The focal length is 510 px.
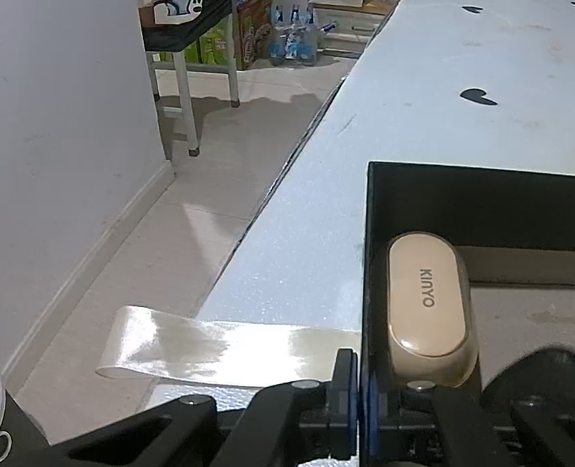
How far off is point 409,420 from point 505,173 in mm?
131

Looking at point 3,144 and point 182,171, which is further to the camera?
point 182,171

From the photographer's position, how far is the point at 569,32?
0.52 m

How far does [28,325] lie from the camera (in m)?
1.05

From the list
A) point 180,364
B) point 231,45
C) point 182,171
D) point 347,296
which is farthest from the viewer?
point 231,45

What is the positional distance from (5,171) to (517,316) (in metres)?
0.99

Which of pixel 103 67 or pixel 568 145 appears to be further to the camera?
pixel 103 67

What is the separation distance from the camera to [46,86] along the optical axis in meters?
0.97

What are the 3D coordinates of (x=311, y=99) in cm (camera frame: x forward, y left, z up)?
(188.7, -8.5, 50.9)

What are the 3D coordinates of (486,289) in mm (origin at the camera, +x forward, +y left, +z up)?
(232, -95, -27)

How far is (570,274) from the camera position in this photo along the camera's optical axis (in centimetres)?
22.3

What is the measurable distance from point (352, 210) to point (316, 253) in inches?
1.58

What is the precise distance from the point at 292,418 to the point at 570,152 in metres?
0.32

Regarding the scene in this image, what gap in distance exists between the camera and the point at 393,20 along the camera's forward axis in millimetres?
521

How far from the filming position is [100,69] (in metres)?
1.12

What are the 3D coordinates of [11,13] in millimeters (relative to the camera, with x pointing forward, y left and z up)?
(819, 551, 419)

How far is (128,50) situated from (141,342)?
3.819 feet

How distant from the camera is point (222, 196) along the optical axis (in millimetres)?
1485

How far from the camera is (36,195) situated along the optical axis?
101.5 centimetres

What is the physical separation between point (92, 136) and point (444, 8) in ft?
2.91

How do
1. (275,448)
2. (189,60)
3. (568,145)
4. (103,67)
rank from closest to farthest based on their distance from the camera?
(275,448) → (568,145) → (103,67) → (189,60)

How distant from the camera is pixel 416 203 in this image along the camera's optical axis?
20.9 centimetres

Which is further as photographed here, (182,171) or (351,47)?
(351,47)
